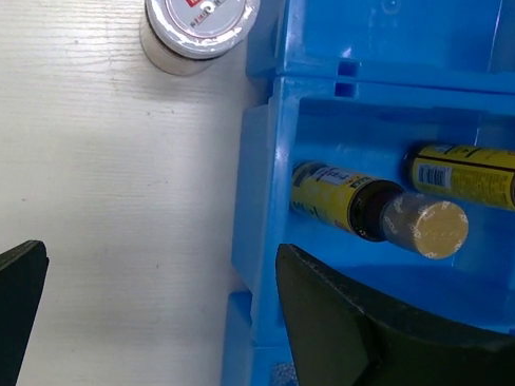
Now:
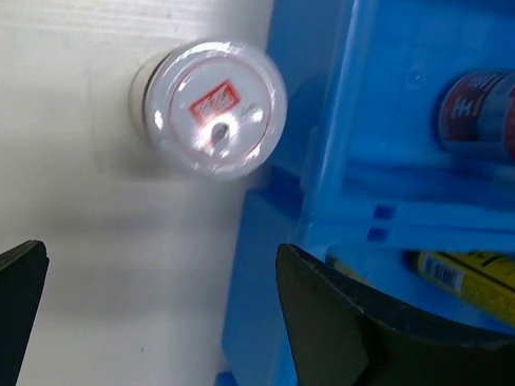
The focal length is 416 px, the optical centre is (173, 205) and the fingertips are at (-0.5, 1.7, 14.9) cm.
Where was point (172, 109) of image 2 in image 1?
out of view
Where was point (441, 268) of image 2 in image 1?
[432, 171]
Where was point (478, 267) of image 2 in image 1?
[463, 159]
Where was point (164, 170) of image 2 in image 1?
[171, 93]
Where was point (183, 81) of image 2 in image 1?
out of view
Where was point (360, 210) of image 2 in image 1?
[325, 65]
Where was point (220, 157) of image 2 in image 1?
[210, 34]
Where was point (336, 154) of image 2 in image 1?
[296, 6]
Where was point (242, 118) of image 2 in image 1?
out of view
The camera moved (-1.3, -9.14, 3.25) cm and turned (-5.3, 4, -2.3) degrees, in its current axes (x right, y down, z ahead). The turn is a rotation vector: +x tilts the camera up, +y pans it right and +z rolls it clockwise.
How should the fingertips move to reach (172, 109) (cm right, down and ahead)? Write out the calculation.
Same point in image 1: out of view, so can't triangulate
Depth by eye ≈ 17.0 cm
Right of the camera = (x - centre x) * depth / focal length = (172 - 173) * 17.0 / 416 = 0.0 cm
Down from the camera = (y - centre y) * depth / focal length = (109 - 205) * 17.0 / 416 = -3.9 cm
From the fingertips = (right, down, depth) - fingertips = (0.0, -3.9, 17.0) - (-0.5, 1.7, 14.9) = (0.5, -5.6, 2.1) cm
Between the fingers? no
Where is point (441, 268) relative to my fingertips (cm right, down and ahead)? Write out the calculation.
Same point in image 1: (432, 171)
Lens distortion: small
With the camera's turn undone = (432, 171) rotated by (5.3, -4, 2.3) degrees = (398, 144)
Disparity in y = 144 - 268 = -124 px
Pixels from centre = 144 - 205 = -61 px
Depth = (focal length * move down - pixels from centre * move ahead) / disparity = (416 * (-9.14) - (-61) * 3.25) / (-124) = (-3802.24 - (-198.25)) / (-124) = -3603.99 / (-124) = 29.1 cm
Right of the camera ≈ 19.1 cm
Down from the camera ≈ 4.5 cm
From the fingertips = (right, down, depth) - fingertips = (19.1, 4.5, 29.1) - (-0.5, 1.7, 14.9) = (19.6, 2.8, 14.2) cm
Between the fingers? no
